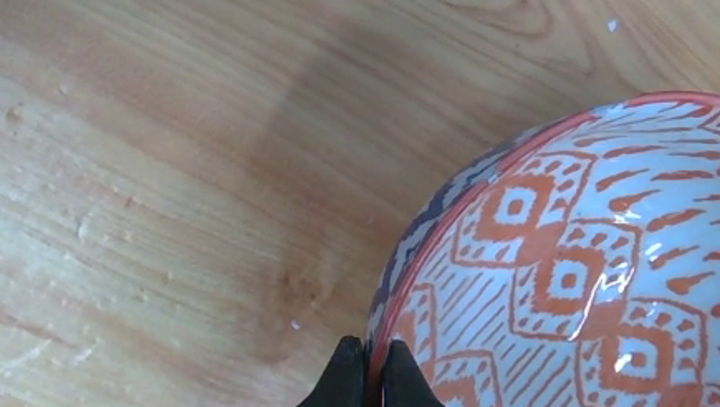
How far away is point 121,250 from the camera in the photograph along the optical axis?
6.68 inches

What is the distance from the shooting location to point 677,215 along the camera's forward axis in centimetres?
16.5

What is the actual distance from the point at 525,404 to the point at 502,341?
1.7 centimetres

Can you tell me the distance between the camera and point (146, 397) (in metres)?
0.175

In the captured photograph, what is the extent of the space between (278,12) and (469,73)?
0.169 ft

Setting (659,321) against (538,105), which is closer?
(659,321)

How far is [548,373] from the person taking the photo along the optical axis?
172 millimetres

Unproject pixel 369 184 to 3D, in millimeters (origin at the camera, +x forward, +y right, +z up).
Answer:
(186, 3, 5)

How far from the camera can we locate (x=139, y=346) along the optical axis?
6.81 inches

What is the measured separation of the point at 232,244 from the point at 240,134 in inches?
1.05

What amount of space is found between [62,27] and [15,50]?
0.43 inches

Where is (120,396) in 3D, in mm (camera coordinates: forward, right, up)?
(173, -59, -47)

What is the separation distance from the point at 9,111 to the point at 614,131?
131 millimetres

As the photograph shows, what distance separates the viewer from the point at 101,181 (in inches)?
6.58

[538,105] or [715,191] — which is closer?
[715,191]

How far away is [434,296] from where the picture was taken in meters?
0.158

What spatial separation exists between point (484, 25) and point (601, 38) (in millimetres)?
36

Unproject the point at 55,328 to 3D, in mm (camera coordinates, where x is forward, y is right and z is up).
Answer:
(167, -72, -30)

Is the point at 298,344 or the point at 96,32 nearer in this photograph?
the point at 96,32

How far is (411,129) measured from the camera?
18.7 centimetres

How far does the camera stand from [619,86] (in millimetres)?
204
